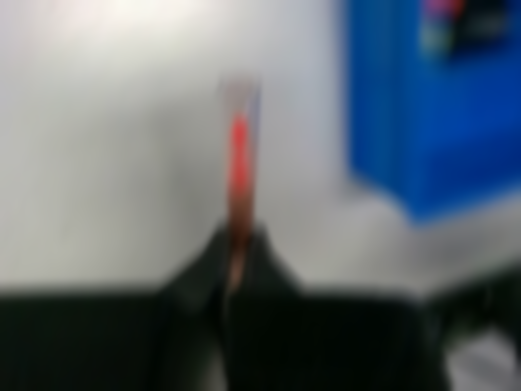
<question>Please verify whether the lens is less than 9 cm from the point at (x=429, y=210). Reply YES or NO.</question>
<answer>NO</answer>
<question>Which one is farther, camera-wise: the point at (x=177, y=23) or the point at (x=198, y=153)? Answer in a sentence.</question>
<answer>Between the point at (x=198, y=153) and the point at (x=177, y=23), the one that lies farther from the camera is the point at (x=198, y=153).</answer>
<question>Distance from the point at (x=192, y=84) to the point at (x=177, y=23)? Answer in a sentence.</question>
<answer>Measured in 3D, the distance from the point at (x=177, y=23) to the point at (x=192, y=84) is 3.8 cm.</answer>
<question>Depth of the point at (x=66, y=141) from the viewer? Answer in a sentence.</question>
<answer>From the lens, the point at (x=66, y=141) is about 21.6 cm away.</answer>
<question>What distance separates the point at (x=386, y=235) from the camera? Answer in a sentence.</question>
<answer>Looking through the camera, the point at (x=386, y=235) is about 32.4 cm away.</answer>
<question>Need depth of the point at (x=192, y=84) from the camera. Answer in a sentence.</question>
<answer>The camera is separated from the point at (x=192, y=84) by 22.1 cm.</answer>
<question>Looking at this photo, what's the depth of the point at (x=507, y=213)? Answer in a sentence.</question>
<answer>The point at (x=507, y=213) appears at a camera distance of 35.5 cm.</answer>
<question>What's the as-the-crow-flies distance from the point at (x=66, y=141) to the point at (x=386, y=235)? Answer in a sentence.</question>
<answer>The distance separating the point at (x=66, y=141) and the point at (x=386, y=235) is roughly 29.4 cm.</answer>
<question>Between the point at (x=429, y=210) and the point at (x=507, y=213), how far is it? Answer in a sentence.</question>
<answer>The point at (x=507, y=213) and the point at (x=429, y=210) are 22.1 cm apart.</answer>
